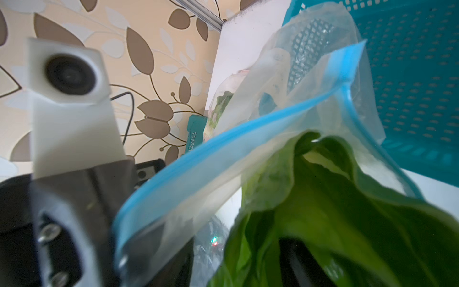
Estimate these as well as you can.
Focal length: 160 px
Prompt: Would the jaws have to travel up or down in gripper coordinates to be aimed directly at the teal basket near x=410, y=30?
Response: Move the gripper up.

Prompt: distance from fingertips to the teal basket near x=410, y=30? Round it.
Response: Around 37 cm, I'd say.

